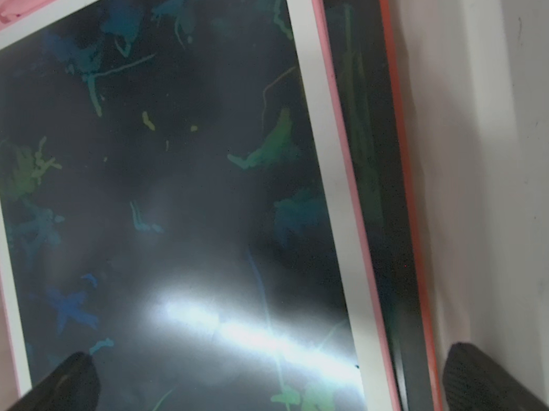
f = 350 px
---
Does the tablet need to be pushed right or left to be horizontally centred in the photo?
right
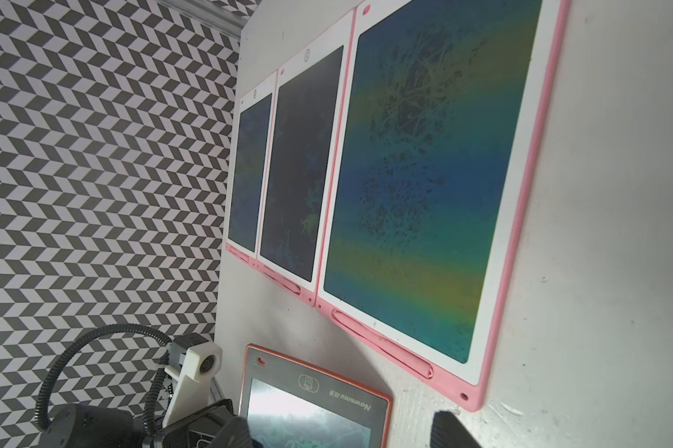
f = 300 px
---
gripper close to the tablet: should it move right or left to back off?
left
